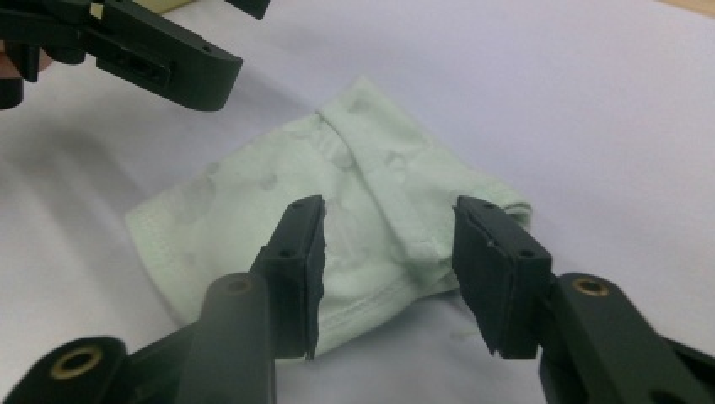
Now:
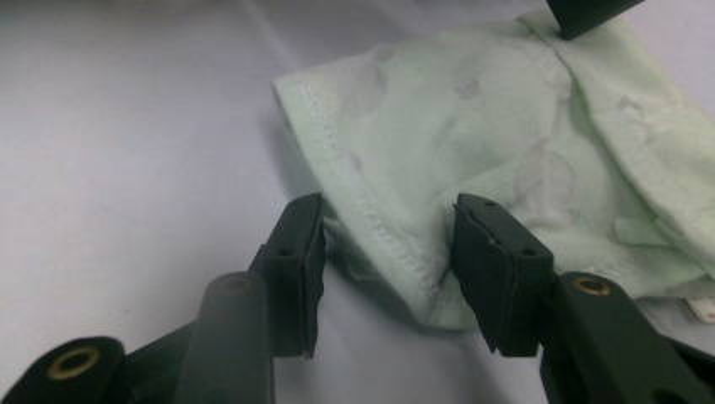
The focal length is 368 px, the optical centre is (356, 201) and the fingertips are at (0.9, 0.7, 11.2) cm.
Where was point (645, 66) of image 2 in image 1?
[403, 124]
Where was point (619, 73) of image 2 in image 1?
[387, 133]
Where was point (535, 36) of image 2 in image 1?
[324, 123]
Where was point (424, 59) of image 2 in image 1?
[241, 165]
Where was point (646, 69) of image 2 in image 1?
[405, 126]
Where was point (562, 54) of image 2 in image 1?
[342, 133]
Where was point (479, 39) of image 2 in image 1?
[280, 138]
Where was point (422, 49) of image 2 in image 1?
[239, 157]
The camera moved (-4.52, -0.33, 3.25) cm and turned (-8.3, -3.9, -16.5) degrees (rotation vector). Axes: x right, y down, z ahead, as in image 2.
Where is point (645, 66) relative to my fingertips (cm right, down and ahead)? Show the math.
In image 1: (403, 124)
Lens distortion: small
With the camera's turn undone = (403, 124) rotated by (8.3, 3.9, 16.5) degrees = (460, 87)
Shift in x = 460 - 645 = -185 px
Pixels from centre = 460 - 356 = 104 px
Depth = (focal length × move right - pixels from centre × move ahead) / shift = (368 × (-4.52) - 104 × 3.25) / (-185) = (-1663.36 - 338) / (-185) = -2001.36 / (-185) = 10.8 cm
Right of the camera = (x - centre x) × depth / focal length = (645 - 356) × 10.8 / 368 = 8.5 cm
Down from the camera = (y - centre y) × depth / focal length = (66 - 201) × 10.8 / 368 = -4.0 cm
From the fingertips = (right, down, depth) - fingertips = (8.5, -4.0, 10.8) - (0.9, 0.7, 11.2) = (7.6, -4.7, -0.4) cm
Between the fingers? no
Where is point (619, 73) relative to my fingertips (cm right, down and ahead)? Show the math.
In image 1: (387, 133)
Lens distortion: small
With the camera's turn undone = (387, 133) rotated by (8.3, 3.9, 16.5) degrees = (441, 92)
Shift in x = 441 - 619 = -178 px
Pixels from centre = 441 - 356 = 85 px
Depth = (focal length × move right - pixels from centre × move ahead) / shift = (368 × (-4.52) - 85 × 3.25) / (-178) = (-1663.36 - 276.25) / (-178) = -1939.61 / (-178) = 10.9 cm
Right of the camera ≈ 7.9 cm
Down from the camera ≈ -3.9 cm
From the fingertips = (right, down, depth) - fingertips = (7.9, -3.9, 10.9) - (0.9, 0.7, 11.2) = (7.0, -4.6, -0.3) cm
Between the fingers? no
